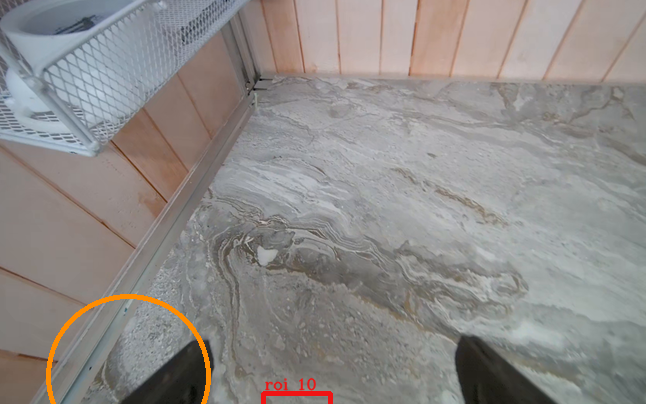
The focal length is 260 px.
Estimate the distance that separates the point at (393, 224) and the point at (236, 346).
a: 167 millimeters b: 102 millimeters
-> a
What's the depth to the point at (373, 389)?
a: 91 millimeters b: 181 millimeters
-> b
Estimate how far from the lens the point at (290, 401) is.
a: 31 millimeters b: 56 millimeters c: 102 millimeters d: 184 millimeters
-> d
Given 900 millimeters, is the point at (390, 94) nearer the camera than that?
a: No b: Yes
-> b
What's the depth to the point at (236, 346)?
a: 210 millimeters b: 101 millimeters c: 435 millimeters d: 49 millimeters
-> a
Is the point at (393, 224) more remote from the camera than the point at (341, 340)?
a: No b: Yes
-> b
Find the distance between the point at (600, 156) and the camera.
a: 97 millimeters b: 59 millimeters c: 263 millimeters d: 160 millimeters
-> c
